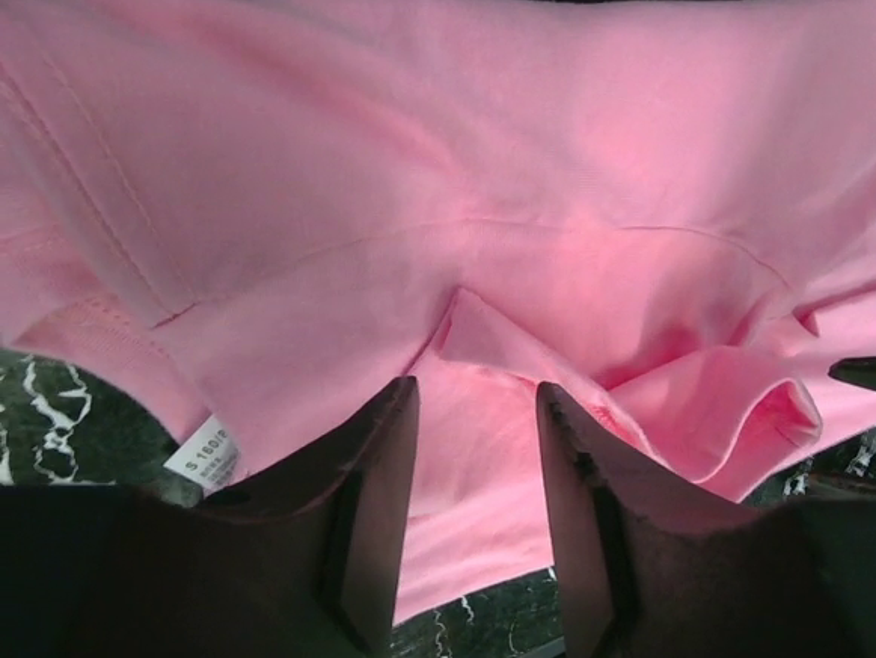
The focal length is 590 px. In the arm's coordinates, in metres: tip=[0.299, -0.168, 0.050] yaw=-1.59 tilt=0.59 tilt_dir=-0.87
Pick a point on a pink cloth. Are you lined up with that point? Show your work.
Pink cloth: at (528, 133)
Where the gripper would land: (439, 350)
Error right in the image ~ 0.024 m
Error up in the image ~ 0.059 m
Image right, in the arm's axes = (cos(yaw), sin(yaw)) = (cos(-1.59), sin(-1.59)) = (-0.019, -1.000)
Image up, in the arm's axes = (-sin(yaw), cos(yaw)) = (1.000, -0.019)
Move = error right * image right + error up * image up = 0.024 * (-0.019, -1.000) + 0.059 * (1.000, -0.019) = (0.059, -0.025) m
New position = tip + move = (0.299, -0.168) + (0.059, -0.025) = (0.358, -0.193) m
Length of the move = sqrt(0.059**2 + (-0.025)**2) = 0.064 m
Lined up (within 0.02 m)? 0.064 >= 0.02, so no
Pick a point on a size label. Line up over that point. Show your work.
Size label: at (210, 455)
Where the gripper would land: (439, 350)
Error right in the image ~ -0.065 m
Error up in the image ~ -0.023 m
Image right, in the arm's axes = (cos(yaw), sin(yaw)) = (cos(-1.59), sin(-1.59)) = (-0.019, -1.000)
Image up, in the arm's axes = (-sin(yaw), cos(yaw)) = (1.000, -0.019)
Move = error right * image right + error up * image up = -0.065 * (-0.019, -1.000) + (-0.023) * (1.000, -0.019) = (-0.022, 0.065) m
New position = tip + move = (0.299, -0.168) + (-0.022, 0.065) = (0.277, -0.103) m
Length of the move = sqrt((-0.022)**2 + 0.065**2) = 0.069 m
Lined up already (within 0.02 m)? 0.069 >= 0.02, so no
